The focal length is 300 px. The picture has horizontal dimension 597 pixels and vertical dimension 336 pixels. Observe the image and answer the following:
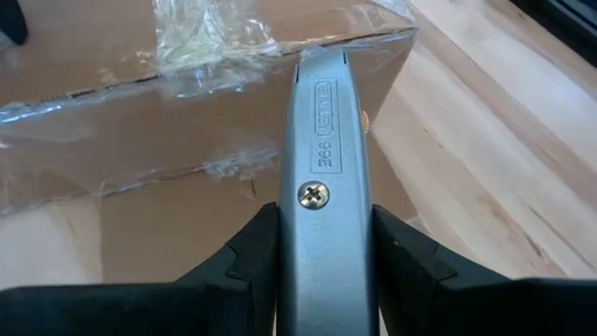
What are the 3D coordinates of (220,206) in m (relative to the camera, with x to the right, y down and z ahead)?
(-0.052, 0.026, 0.208)

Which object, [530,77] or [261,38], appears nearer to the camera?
[261,38]

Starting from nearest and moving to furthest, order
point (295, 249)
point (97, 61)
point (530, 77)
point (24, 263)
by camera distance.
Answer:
point (295, 249)
point (97, 61)
point (24, 263)
point (530, 77)

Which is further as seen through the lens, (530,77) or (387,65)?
(530,77)

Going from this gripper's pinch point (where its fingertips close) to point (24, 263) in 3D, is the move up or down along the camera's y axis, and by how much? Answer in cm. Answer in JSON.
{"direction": "down", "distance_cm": 4.1}

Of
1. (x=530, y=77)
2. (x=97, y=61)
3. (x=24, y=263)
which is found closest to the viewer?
(x=97, y=61)

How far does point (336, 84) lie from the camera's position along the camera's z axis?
0.381 feet

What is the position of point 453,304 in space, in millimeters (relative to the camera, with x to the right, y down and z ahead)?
(28, 25, 54)

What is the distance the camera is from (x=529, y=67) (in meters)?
0.28

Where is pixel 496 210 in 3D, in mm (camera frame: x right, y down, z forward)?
(146, 30, 219)

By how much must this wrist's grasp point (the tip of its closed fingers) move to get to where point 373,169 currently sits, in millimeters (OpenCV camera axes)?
(47, -18, 118)

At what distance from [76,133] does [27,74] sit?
3.1 cm

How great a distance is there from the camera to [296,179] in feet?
0.31

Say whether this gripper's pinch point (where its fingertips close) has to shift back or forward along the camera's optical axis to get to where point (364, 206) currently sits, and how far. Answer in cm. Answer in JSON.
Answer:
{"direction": "back", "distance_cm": 2.1}

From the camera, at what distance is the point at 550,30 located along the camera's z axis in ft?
1.00

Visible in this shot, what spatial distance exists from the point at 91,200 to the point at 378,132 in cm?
21.4

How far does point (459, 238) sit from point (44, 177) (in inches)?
10.48

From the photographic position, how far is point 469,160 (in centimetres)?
23.5

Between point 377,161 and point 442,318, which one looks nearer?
point 442,318

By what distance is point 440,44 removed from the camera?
0.29 meters

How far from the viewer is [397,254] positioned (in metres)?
0.07

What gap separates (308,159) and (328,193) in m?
0.01

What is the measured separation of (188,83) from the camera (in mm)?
145

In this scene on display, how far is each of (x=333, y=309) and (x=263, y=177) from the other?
0.491 feet

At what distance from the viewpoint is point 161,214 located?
0.671ft

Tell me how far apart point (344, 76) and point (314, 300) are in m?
0.08

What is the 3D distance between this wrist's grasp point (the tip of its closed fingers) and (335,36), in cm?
9.2
